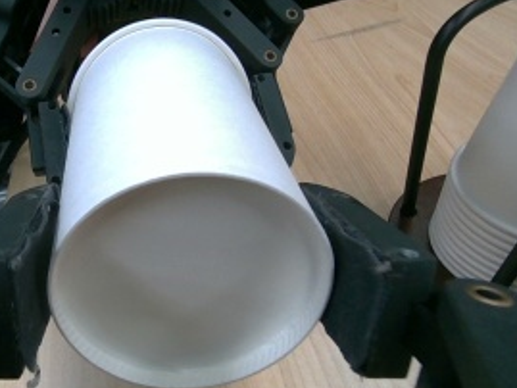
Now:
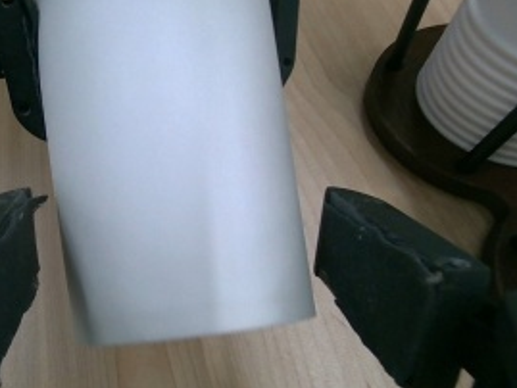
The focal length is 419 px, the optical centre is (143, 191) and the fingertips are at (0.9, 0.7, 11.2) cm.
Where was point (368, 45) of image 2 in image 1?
[387, 190]
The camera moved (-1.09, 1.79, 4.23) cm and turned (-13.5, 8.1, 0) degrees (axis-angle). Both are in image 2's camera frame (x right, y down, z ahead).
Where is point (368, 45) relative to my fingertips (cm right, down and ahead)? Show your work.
Match in image 1: (387, 190)
Lens distortion: small
Without the rotation = (387, 190) rotated by (13.5, -8.1, 0) degrees = (319, 93)
Disparity in x = 319 − 368 = -49 px
Pixels from centre = 319 − 143 = 176 px
Depth = (focal length × move right − pixels from centre × move ahead) ÷ disparity = (419 × (-1.09) − 176 × 4.23) ÷ (-49) = (-456.71 − 744.48) ÷ (-49) = -1201.19 ÷ (-49) = 24.5 cm
Right of the camera ≈ 13.3 cm
Down from the camera ≈ -8.6 cm
From the fingertips = (right, down, depth) − fingertips = (13.3, -8.6, 24.5) − (0.9, 0.7, 11.2) = (12.4, -9.3, 13.3) cm
Is that point where the fingertips would close? no
